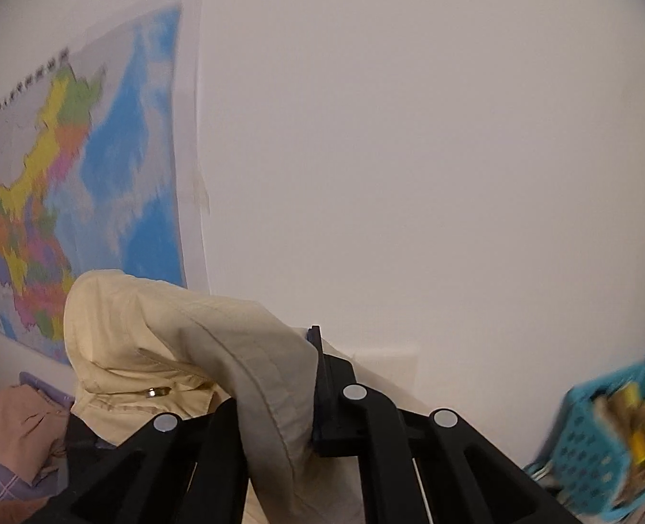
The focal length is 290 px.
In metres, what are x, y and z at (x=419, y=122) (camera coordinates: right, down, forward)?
(0.109, -0.151, 0.284)

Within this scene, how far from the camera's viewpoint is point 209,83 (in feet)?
0.93

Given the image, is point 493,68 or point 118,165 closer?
point 493,68

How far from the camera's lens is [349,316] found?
0.36 metres

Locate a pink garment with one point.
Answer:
(17,426)

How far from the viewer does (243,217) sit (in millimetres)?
333

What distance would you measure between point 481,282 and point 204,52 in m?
0.45

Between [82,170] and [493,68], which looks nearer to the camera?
[493,68]

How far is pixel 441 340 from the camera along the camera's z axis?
347 millimetres

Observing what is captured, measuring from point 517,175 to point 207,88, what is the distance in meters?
0.38

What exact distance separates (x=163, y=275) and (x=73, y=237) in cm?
21.4

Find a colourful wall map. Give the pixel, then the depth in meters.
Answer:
(75, 202), 0.349 meters

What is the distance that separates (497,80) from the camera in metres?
0.26

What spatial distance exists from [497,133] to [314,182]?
227 mm

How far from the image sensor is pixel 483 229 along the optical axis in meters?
0.32

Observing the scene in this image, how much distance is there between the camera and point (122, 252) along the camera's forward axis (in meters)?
0.36

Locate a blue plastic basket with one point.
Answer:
[610, 441]

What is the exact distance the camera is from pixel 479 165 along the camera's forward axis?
0.29m

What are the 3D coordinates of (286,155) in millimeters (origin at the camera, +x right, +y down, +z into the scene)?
(-37, -117, 307)
